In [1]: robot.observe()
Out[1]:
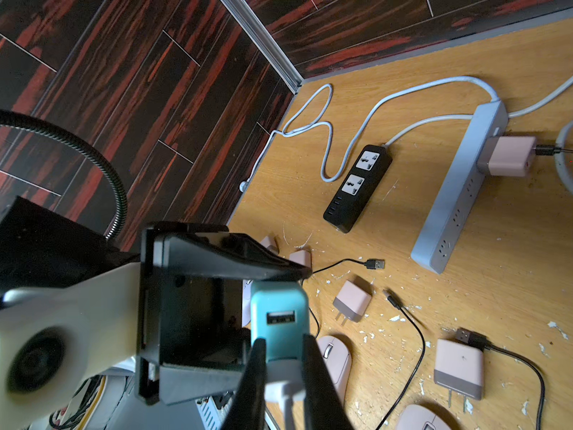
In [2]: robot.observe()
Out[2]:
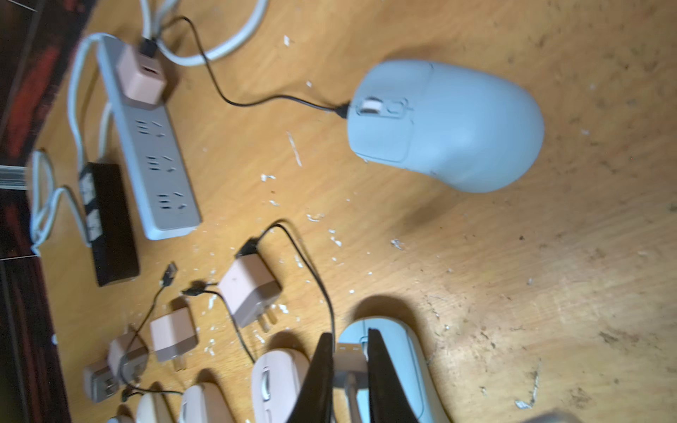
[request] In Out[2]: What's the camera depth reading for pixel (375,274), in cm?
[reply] about 17.4 cm
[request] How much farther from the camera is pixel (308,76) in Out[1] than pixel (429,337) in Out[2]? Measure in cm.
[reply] 66.3 cm
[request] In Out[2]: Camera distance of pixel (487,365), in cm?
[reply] about 14.4 cm
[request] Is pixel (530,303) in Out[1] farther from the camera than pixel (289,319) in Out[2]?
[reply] yes
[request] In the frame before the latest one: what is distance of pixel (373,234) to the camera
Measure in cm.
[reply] about 41.4 cm
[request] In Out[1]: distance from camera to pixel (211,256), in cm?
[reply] about 13.5 cm
